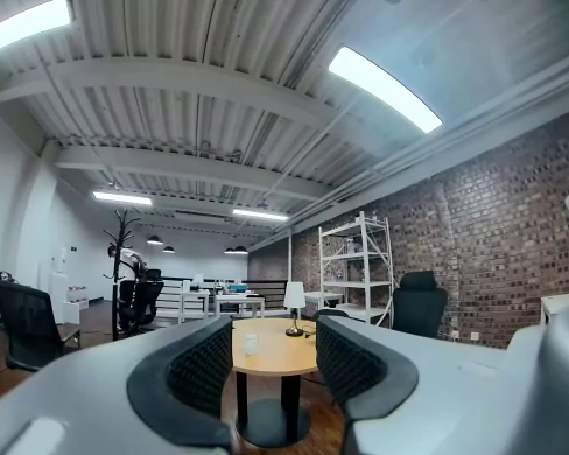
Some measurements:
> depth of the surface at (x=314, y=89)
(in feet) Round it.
roughly 5 feet
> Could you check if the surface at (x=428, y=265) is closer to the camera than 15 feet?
yes
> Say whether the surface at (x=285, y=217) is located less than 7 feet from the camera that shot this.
no
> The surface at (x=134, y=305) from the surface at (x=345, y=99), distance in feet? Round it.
roughly 12 feet
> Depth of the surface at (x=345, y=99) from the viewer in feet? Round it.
roughly 5 feet
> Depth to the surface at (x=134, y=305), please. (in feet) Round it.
roughly 6 feet
